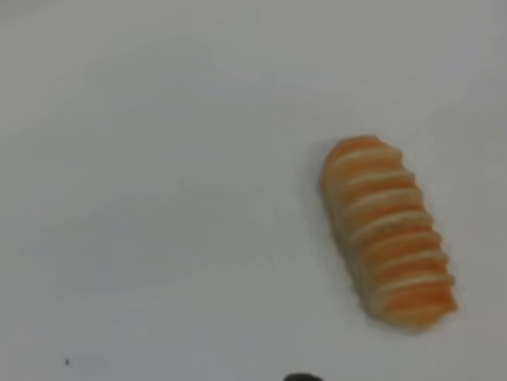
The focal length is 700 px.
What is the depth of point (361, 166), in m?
0.474
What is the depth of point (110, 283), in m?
0.497
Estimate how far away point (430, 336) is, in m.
0.465
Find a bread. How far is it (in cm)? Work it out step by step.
Pixel: (388, 231)
Edge pixels: (345, 140), (426, 328)
Apparent span = sqrt((426 - 345)^2 + (328 - 140)^2) = 205 px
Physical span ≈ 13.8 cm
Distance from the camera = focal length * physical span / apparent span = 700 * 13.8 / 205 = 47.1 cm
